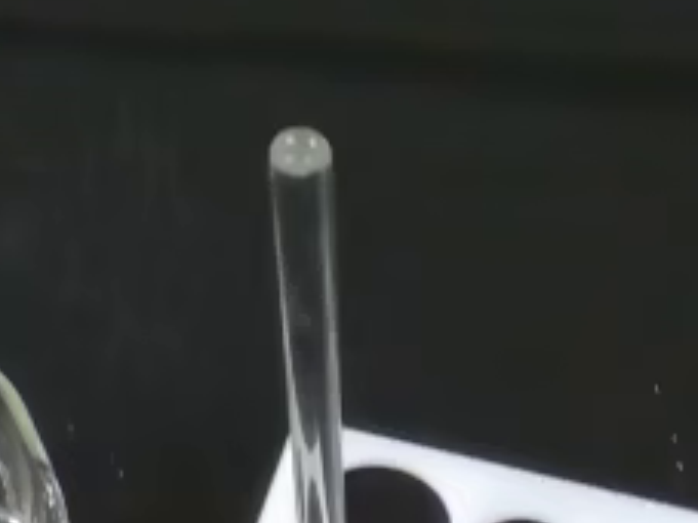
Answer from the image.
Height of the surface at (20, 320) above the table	0.0 inches
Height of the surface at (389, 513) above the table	3.3 inches
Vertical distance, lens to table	16.4 inches
